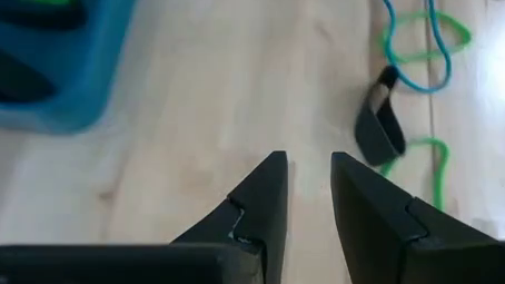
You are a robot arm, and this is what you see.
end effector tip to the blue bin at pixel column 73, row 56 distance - 0.15 metres
